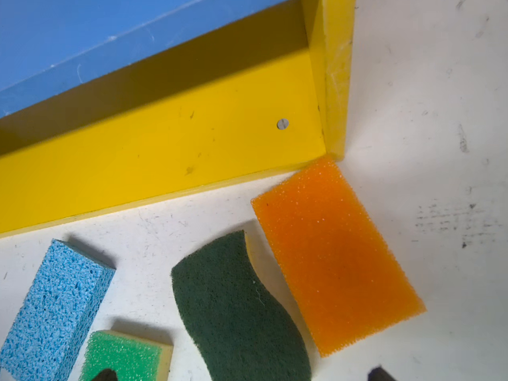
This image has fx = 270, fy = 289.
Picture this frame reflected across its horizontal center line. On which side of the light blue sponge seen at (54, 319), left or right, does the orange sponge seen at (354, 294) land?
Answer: right
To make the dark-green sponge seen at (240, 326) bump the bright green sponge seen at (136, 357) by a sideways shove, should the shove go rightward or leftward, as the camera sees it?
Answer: leftward
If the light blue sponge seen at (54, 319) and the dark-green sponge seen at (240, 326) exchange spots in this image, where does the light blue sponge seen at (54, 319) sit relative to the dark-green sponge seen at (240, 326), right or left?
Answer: right
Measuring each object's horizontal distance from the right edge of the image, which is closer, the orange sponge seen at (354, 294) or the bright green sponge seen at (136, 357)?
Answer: the orange sponge
